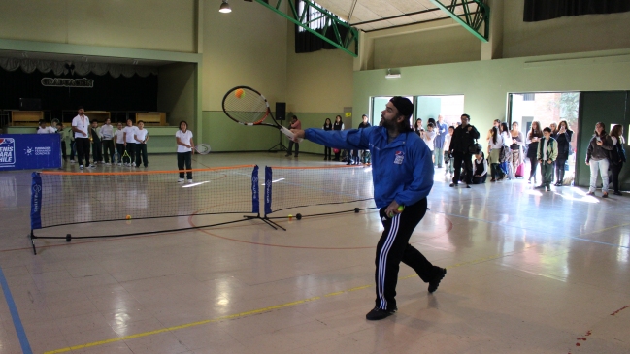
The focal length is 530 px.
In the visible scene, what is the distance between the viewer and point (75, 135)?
706 inches

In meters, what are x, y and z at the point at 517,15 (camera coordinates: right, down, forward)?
(6.80, -5.43, 17.70)

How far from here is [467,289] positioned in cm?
609

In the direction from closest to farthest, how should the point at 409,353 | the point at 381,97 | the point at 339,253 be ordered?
1. the point at 409,353
2. the point at 339,253
3. the point at 381,97

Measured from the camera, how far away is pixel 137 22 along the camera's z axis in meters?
22.6

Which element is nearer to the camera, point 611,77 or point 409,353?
point 409,353

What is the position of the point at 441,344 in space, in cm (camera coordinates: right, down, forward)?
(109, 145, 457)

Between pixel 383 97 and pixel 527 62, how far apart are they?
6.81 m

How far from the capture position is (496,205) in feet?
39.9

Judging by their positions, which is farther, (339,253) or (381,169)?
(339,253)

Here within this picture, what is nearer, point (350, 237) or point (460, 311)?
point (460, 311)

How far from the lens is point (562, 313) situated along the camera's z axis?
5.37 metres

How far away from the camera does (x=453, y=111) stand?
20344mm

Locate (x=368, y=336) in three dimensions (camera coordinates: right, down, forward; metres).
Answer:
(0.48, 1.42, 4.72)

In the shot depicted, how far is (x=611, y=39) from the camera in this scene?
50.1ft

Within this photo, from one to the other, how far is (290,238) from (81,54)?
671 inches

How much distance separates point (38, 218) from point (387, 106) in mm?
5965

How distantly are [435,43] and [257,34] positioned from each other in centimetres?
1014

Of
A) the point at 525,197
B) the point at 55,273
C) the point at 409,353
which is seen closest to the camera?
the point at 409,353

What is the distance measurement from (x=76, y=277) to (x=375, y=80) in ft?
58.0

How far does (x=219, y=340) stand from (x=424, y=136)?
1581 cm

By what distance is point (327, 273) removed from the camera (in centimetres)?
657

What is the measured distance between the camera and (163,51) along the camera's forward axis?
23.1m
